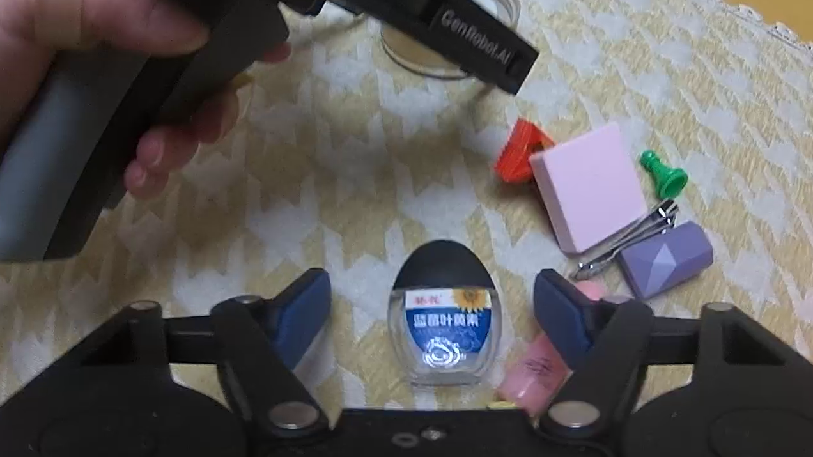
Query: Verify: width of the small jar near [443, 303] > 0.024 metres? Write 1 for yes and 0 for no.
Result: 1
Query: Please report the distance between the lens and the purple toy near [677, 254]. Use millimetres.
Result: 169 millimetres, roughly.
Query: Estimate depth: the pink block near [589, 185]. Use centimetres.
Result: Roughly 18.1 centimetres.
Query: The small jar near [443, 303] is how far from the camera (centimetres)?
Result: 15.6 centimetres.
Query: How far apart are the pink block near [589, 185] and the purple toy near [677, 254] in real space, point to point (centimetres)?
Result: Looks like 4.6 centimetres.
